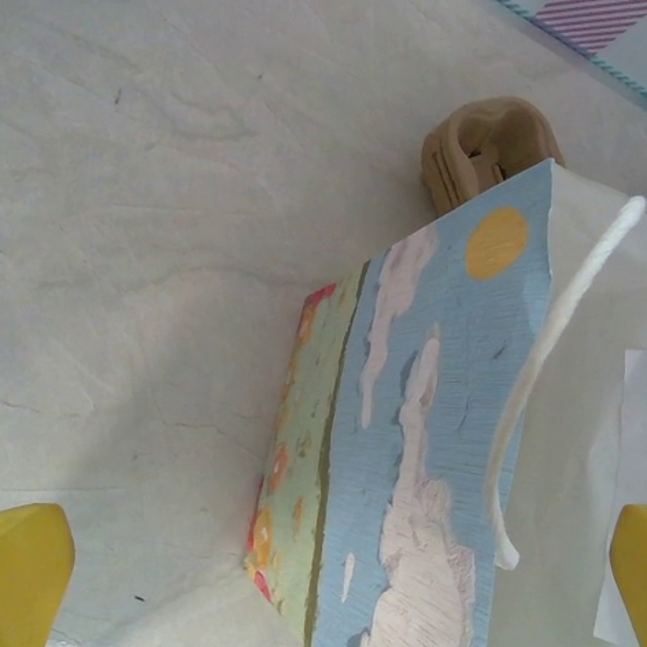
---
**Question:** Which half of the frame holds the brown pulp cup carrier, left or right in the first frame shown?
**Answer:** right

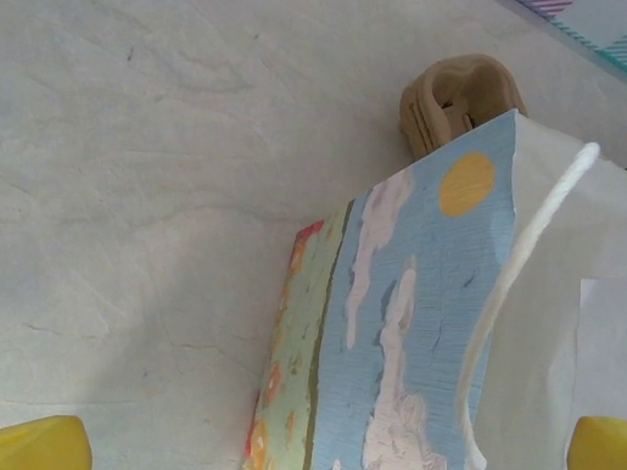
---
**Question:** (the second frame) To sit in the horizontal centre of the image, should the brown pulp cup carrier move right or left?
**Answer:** left

